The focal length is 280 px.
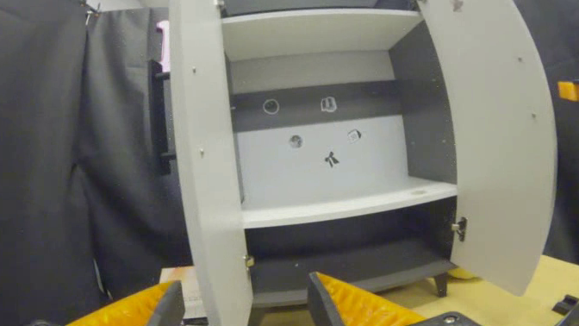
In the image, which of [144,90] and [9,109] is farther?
[144,90]

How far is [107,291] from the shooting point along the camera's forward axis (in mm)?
884

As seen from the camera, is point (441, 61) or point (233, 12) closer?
point (441, 61)

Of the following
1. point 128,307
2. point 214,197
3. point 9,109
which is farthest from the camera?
point 9,109

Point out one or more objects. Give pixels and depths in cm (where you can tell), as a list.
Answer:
- cabinet (328, 111): 79.6 cm
- dark bar handle (159, 116)

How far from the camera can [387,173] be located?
83.8 cm

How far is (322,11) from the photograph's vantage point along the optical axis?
20.90 inches

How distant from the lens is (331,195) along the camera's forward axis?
2.670ft

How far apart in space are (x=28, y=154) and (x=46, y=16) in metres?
0.680

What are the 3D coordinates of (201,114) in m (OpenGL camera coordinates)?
(-0.101, 0.063, -0.300)

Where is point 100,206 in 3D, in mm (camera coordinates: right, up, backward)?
(-721, -212, -876)

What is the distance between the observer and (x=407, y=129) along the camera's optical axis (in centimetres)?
79.7

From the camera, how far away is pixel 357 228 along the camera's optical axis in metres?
0.799

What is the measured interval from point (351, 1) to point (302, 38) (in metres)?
0.260

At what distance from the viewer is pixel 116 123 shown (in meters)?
0.905

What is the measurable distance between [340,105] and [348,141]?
12.1 centimetres

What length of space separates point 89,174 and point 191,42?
2.982ft

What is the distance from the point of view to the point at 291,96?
77.8cm
